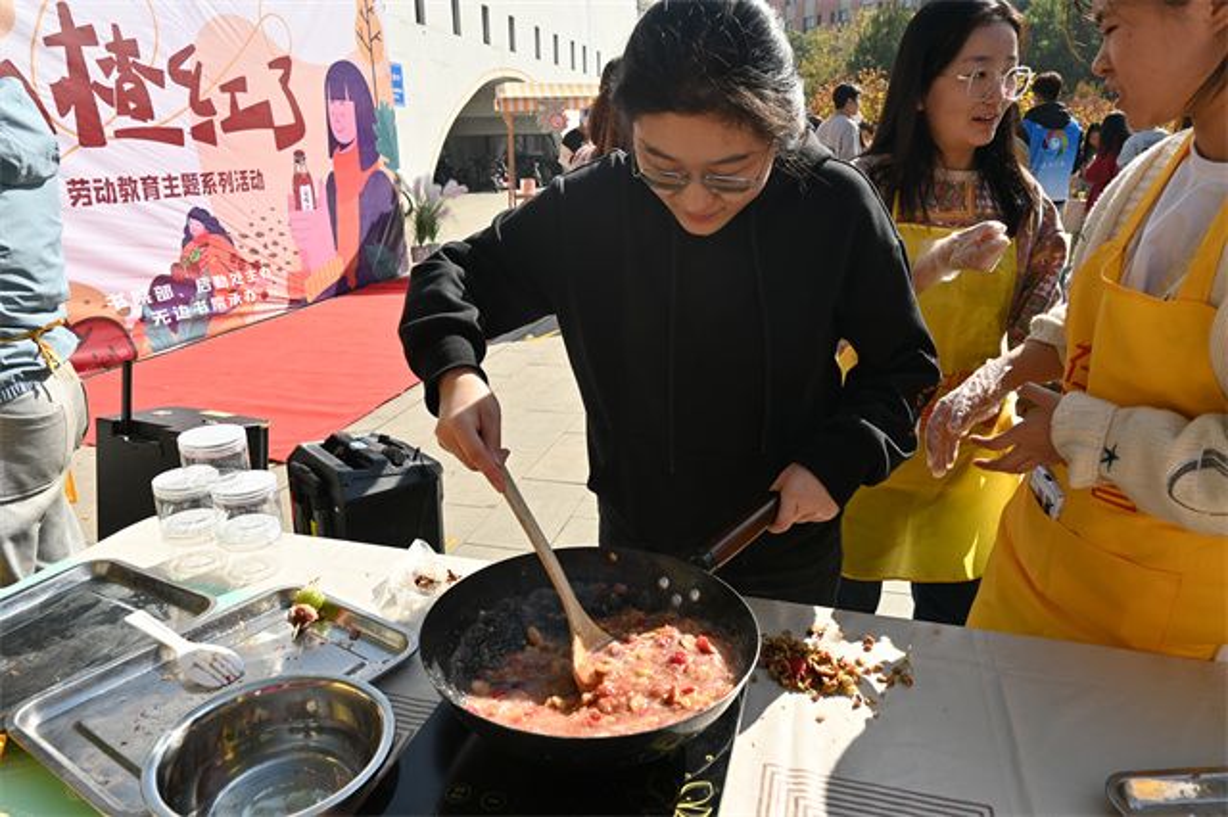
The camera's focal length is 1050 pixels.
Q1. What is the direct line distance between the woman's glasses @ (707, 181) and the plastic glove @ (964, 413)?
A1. 43.6 cm

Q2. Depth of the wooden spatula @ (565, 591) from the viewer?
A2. 102.0 cm

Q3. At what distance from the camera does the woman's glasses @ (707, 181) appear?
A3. 103.9 cm

